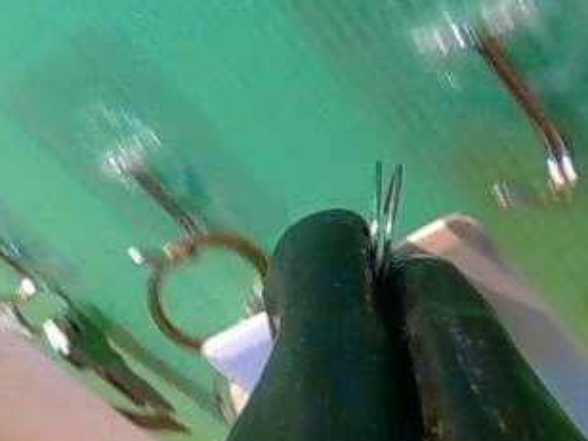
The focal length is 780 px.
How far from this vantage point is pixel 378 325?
77 millimetres

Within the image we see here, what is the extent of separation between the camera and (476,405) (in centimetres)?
6.4

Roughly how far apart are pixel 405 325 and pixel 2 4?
0.345 feet

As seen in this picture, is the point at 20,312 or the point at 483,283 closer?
the point at 483,283

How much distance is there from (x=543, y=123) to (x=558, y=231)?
0.078 feet

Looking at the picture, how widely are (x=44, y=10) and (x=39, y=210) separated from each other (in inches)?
3.38

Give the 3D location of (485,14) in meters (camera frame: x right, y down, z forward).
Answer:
(0.024, -0.026, 0.097)

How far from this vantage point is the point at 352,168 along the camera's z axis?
0.438ft

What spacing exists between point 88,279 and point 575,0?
0.18 meters

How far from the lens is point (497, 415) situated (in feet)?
0.21

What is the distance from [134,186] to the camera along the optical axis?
175 millimetres

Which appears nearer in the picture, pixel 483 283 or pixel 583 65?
pixel 583 65

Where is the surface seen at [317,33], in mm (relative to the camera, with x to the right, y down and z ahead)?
(4, -27, 113)

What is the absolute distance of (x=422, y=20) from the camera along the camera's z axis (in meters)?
0.10

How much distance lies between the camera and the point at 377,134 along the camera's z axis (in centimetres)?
12.4

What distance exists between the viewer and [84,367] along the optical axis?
255mm

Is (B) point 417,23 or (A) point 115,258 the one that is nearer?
(B) point 417,23
